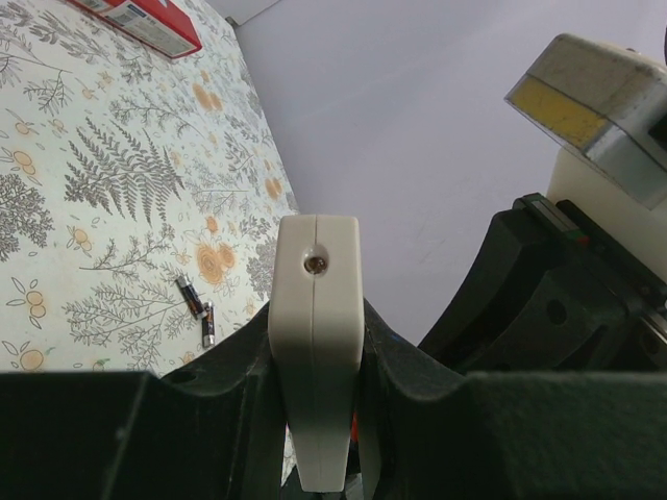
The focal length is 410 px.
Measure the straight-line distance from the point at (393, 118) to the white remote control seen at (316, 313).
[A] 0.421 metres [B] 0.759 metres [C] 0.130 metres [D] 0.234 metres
[B] 0.759 metres
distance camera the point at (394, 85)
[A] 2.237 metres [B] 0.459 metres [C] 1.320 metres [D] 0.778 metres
[D] 0.778 metres
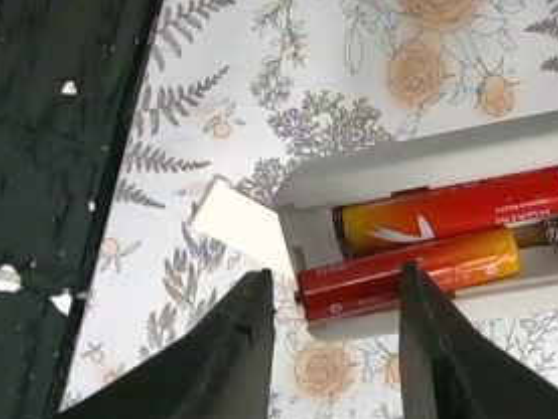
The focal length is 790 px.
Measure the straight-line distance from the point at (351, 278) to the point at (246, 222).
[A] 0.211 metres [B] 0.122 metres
[A] 0.211 metres
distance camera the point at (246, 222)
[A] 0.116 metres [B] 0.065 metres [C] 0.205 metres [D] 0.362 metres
[D] 0.362 metres
